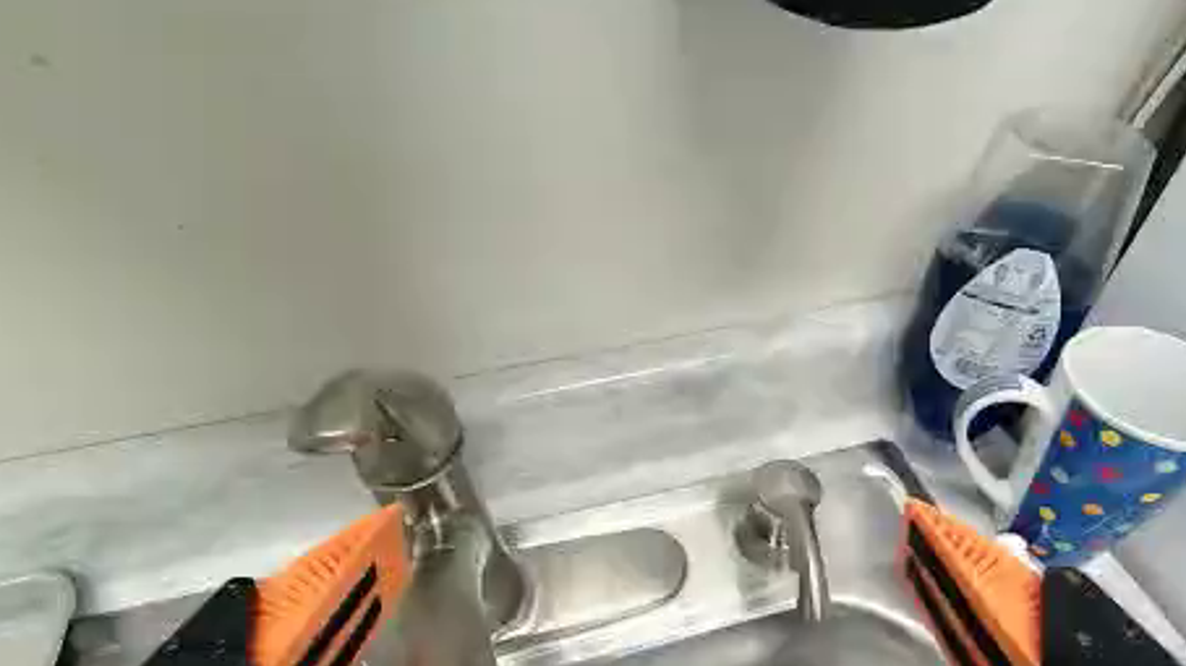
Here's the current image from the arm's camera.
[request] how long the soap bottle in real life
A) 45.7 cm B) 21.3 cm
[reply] B)
